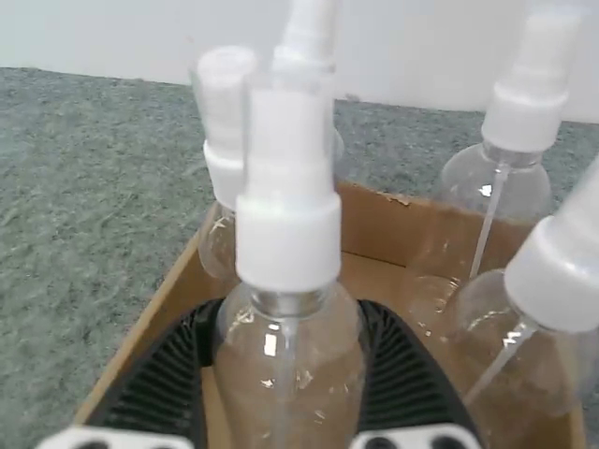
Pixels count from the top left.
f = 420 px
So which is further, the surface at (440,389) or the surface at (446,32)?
The surface at (446,32).
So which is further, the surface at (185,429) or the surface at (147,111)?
The surface at (147,111).
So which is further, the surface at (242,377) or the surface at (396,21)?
The surface at (396,21).
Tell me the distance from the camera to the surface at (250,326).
4.3 in.
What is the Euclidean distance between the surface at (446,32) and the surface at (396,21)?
1.7 in.
